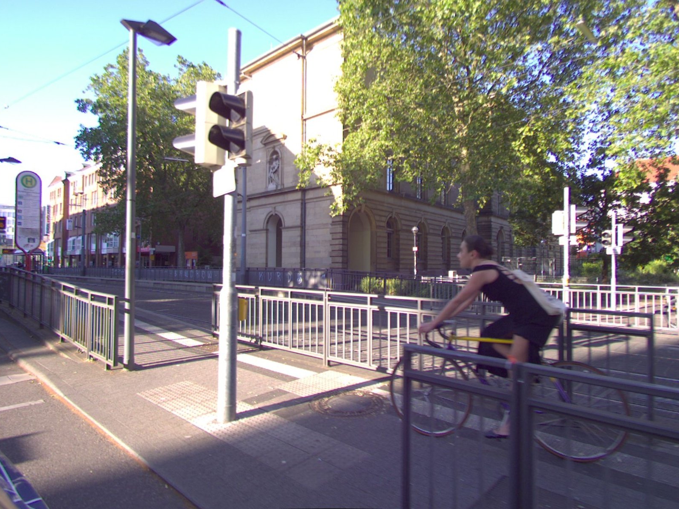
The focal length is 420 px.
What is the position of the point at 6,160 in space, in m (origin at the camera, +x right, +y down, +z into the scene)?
(-11.56, -3.18, 14.54)

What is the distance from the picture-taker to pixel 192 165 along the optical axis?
121 feet

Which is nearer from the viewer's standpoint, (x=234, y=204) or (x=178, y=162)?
(x=234, y=204)

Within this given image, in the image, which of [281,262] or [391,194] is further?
[281,262]

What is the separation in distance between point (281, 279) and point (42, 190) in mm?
10666

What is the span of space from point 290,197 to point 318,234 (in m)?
3.39

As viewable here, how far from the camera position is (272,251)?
3042 cm

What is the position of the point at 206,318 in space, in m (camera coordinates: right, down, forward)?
(-3.34, 1.55, 10.56)

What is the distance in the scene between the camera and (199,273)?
2537 cm

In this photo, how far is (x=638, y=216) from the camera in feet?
80.9

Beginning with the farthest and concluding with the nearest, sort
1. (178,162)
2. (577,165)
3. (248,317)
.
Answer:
(178,162) → (577,165) → (248,317)

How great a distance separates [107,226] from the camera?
3969 cm

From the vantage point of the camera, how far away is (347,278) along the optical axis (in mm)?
25368

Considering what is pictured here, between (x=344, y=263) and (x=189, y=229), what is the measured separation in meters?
28.0

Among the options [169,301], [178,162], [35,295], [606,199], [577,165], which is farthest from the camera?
[178,162]

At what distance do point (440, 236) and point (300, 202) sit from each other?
13.4 meters

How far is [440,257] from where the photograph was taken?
3501 centimetres

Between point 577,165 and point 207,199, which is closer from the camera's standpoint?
point 577,165

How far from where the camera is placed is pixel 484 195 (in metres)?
16.2

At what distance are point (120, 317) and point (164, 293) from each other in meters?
11.2

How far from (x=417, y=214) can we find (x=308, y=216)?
9.24 m

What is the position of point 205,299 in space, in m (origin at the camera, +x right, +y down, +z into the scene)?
(-5.21, 1.71, 16.41)

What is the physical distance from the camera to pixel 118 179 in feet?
116
